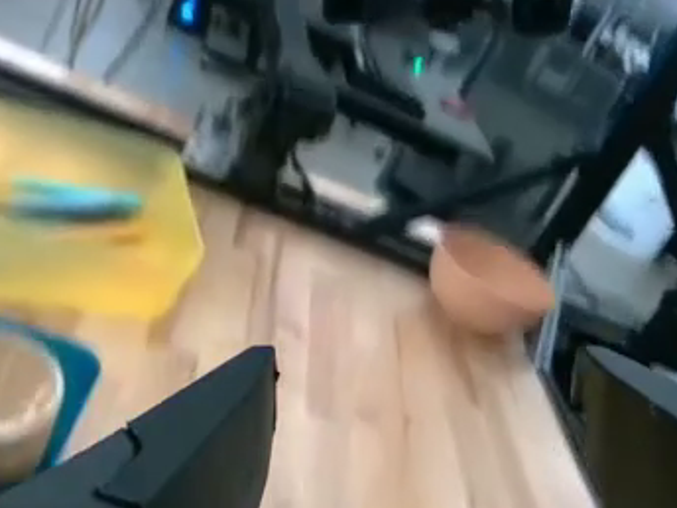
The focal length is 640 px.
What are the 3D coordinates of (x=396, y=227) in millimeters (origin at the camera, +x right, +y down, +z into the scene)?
(69, -31, 750)

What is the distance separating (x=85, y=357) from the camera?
34.9cm

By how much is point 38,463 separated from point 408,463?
0.29 m

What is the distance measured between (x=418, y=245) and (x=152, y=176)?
34.2 cm

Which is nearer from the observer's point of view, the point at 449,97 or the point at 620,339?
the point at 620,339

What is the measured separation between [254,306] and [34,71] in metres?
0.41

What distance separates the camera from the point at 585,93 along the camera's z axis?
201.3 cm

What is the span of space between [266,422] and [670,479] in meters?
0.06

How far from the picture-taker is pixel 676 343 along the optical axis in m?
0.84

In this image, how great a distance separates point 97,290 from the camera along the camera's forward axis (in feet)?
1.54

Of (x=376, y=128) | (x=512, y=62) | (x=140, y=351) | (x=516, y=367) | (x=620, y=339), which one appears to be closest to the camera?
(x=140, y=351)

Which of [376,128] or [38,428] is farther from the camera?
[376,128]

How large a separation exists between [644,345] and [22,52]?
35.55 inches

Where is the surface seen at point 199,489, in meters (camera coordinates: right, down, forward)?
(-0.015, 0.026, 0.072)

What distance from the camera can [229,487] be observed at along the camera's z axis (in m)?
0.08

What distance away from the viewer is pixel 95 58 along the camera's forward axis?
10.102ft

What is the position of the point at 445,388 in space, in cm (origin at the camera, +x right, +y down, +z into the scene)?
(10.2, 12.7, 59.6)

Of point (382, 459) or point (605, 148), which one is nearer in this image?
point (382, 459)

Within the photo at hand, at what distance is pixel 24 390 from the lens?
25.6cm

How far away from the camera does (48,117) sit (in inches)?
22.90

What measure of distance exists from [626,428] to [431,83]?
148.2 centimetres

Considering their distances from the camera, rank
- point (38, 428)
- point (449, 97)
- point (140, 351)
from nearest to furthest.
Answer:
point (38, 428), point (140, 351), point (449, 97)

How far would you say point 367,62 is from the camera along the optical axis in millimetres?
1233
